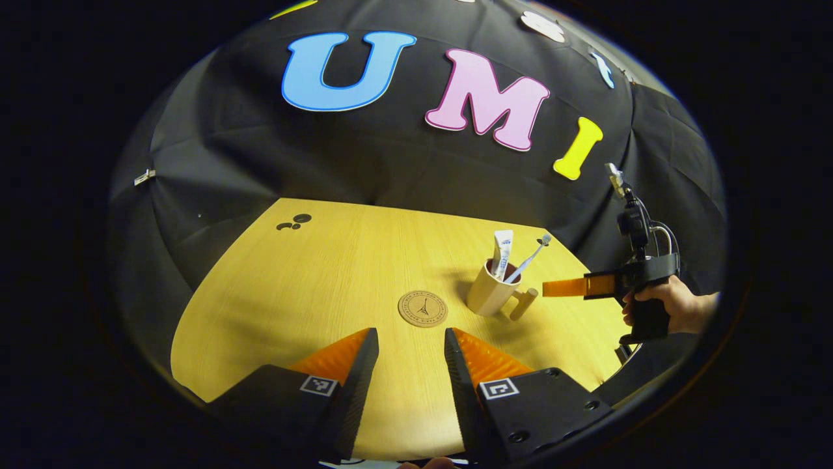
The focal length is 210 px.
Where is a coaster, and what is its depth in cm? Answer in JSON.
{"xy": [423, 308], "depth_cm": 36.3}
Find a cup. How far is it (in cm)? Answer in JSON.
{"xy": [489, 290], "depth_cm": 34.4}
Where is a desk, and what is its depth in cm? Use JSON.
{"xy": [312, 280], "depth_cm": 36.6}
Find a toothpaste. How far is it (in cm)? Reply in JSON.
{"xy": [502, 251], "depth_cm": 33.8}
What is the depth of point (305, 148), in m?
0.49
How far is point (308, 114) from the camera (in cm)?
41.2
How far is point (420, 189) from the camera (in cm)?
65.2
